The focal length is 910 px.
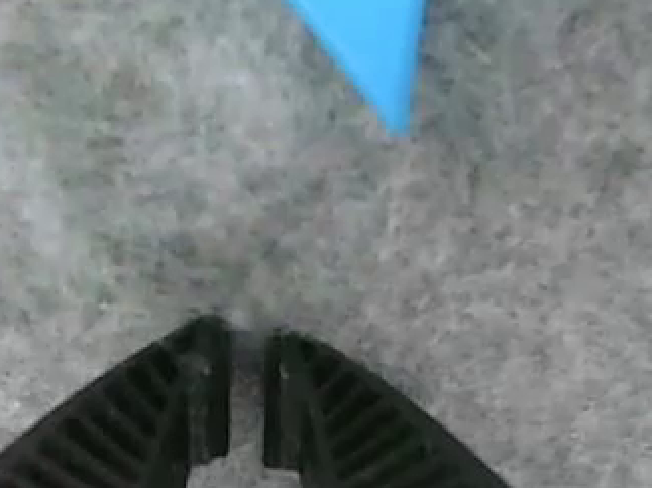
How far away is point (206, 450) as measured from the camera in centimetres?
10.8

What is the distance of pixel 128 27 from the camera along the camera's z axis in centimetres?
10.2

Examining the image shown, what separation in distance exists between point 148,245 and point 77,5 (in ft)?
0.098

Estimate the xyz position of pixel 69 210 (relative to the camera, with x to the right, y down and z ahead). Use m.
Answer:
(-0.031, -0.004, 0.110)

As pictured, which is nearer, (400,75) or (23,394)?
(400,75)

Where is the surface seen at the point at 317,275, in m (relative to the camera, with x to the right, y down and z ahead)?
(-0.001, 0.004, 0.114)

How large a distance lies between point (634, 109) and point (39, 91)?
2.75 inches

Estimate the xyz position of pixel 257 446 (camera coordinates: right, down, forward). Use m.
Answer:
(-0.009, 0.027, 0.122)

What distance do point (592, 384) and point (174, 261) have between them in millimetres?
57

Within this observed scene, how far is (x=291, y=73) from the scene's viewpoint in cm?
10.5

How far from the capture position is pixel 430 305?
117mm

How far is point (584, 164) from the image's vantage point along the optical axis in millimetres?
111

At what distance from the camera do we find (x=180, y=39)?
4.05 inches

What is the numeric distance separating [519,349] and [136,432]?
1.99 inches

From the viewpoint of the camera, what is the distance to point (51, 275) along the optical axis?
0.113 metres

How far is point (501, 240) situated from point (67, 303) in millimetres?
55

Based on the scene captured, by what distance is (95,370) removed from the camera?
119 millimetres

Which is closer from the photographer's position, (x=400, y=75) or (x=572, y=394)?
(x=400, y=75)

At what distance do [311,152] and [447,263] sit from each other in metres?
0.022

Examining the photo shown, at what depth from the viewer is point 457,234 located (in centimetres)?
11.3
